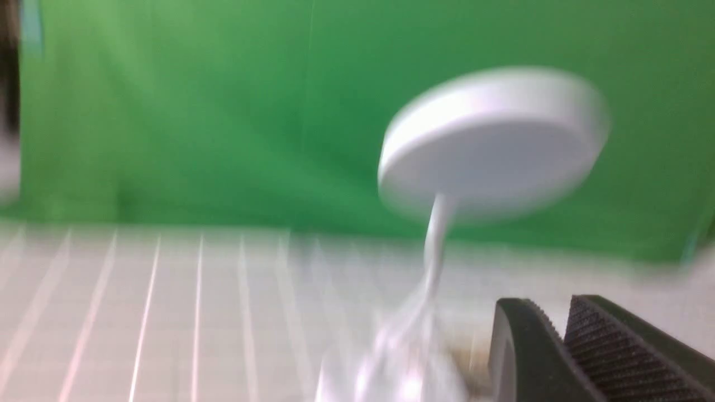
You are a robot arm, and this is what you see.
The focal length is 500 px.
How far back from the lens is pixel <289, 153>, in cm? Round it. ~65 cm
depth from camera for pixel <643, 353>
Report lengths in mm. ~92 mm
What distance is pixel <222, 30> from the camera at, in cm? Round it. ~59 cm
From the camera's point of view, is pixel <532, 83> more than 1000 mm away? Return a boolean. False
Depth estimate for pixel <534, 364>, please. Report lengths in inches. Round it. ~4 in
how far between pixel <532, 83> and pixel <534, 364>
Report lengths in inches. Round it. ~26 in
